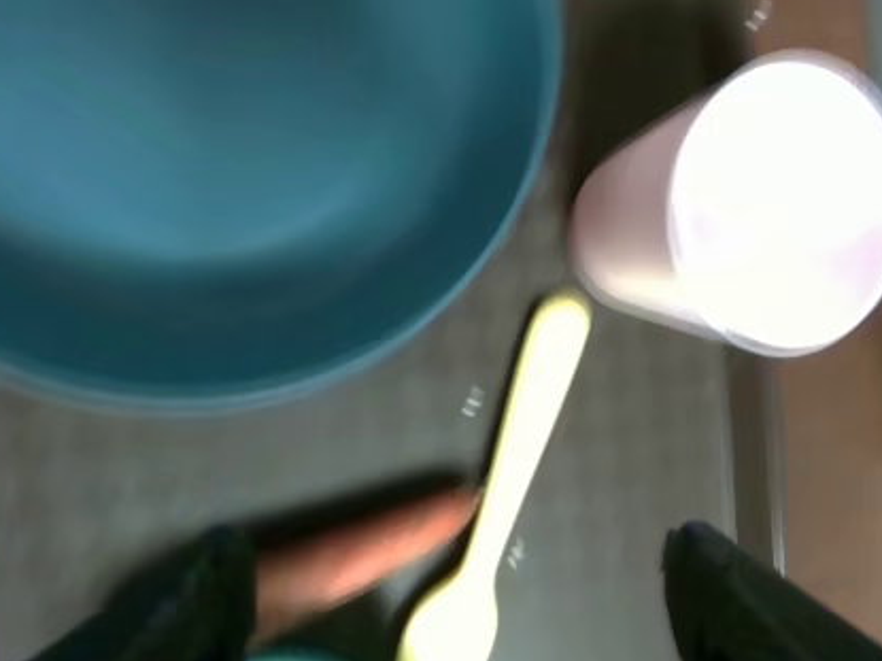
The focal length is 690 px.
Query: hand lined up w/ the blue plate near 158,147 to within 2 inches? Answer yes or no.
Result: No
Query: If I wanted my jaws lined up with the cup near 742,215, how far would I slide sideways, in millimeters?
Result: Just about 80 millimeters to the right.
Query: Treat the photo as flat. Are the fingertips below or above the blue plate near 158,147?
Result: The fingertips appear below the blue plate near 158,147 in the photo.
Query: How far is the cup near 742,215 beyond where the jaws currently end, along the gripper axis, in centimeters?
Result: It's 11.1 centimeters.
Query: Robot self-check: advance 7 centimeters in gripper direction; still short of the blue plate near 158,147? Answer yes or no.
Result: Yes
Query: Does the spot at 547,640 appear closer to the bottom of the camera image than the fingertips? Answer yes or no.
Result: Yes.
